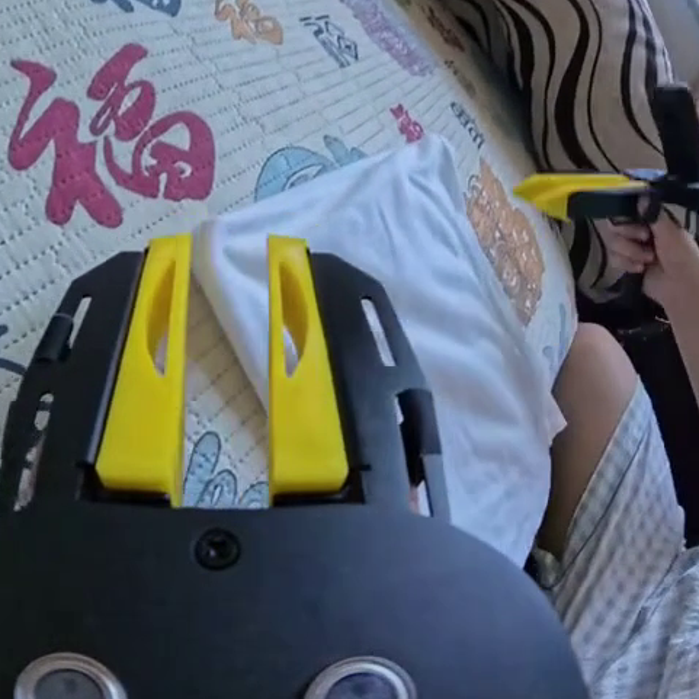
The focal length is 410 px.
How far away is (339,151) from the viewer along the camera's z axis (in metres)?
0.253

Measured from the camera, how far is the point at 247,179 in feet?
0.647

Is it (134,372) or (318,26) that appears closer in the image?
(134,372)

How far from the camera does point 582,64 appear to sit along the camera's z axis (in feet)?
1.422

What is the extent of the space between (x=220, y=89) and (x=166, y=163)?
6.8 centimetres

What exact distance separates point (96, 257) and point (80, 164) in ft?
0.148

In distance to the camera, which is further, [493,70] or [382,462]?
[493,70]

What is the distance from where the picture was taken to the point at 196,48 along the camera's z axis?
0.605ft

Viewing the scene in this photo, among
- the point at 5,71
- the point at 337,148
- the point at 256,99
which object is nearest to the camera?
the point at 5,71

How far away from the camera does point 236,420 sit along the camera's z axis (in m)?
0.181

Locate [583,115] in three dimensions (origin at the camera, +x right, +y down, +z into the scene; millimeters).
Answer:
(342, -280, 464)

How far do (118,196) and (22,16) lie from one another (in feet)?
0.400

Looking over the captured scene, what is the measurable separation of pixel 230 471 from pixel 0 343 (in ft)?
0.359

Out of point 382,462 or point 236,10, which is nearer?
point 382,462

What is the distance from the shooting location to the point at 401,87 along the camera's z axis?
13.33 inches

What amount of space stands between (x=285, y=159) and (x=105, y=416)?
0.196 meters

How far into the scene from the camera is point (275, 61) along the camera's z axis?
0.228 m

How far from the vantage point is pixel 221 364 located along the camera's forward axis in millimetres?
178

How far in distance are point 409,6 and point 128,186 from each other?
54.2 centimetres

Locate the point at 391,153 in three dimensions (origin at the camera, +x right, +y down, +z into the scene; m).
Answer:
(0.037, -0.141, 0.283)

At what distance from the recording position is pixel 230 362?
0.594ft

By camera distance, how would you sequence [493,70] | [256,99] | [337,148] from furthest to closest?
[493,70], [337,148], [256,99]

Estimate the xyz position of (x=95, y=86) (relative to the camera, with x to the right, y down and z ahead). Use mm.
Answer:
(-120, -124, 141)
